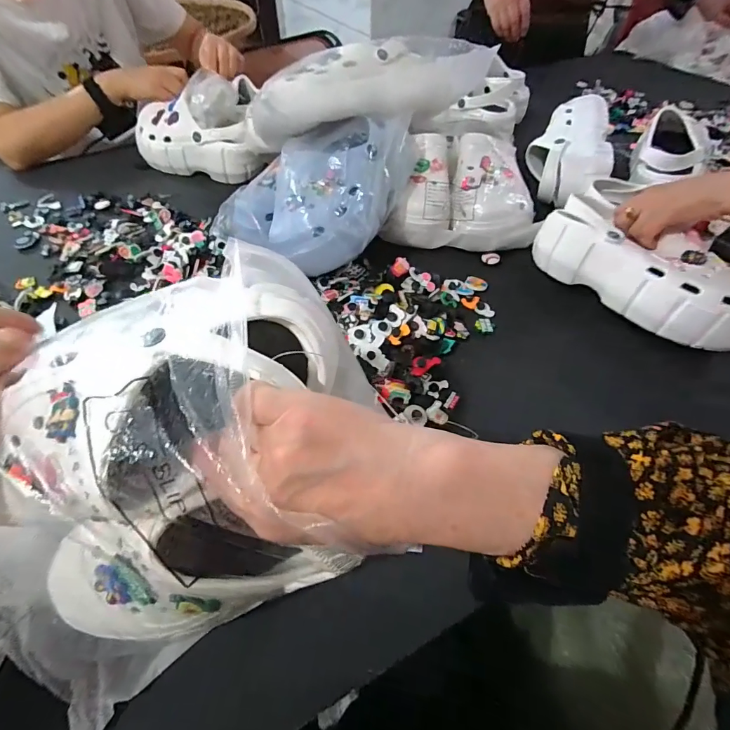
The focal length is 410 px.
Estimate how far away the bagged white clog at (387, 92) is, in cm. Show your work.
Edge pixels: (247, 113), (494, 57)
Physical span: about 36.3 cm
Apparent span = sqrt((494 - 247)^2 + (113 - 57)^2) = 253 px
Depth = focal length * physical span / apparent span = 410 * 36.3 / 253 = 58.8 cm
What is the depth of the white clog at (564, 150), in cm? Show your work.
Edge pixels: (563, 103), (563, 207)
Physical span: about 17.8 cm
Apparent span = 207 - 103 = 104 px
Depth = focal length * physical span / apparent span = 410 * 17.8 / 104 = 70.2 cm
